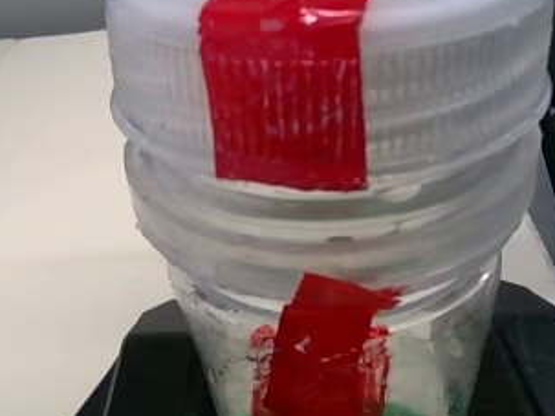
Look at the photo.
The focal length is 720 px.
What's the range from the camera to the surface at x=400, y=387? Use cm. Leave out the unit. 6.5
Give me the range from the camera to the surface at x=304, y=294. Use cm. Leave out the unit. 6.0
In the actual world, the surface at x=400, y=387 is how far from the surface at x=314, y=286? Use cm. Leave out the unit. 1.4
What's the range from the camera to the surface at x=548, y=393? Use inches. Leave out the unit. 2.5
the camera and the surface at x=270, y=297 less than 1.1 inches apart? No.
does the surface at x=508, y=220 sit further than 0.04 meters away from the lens Yes.
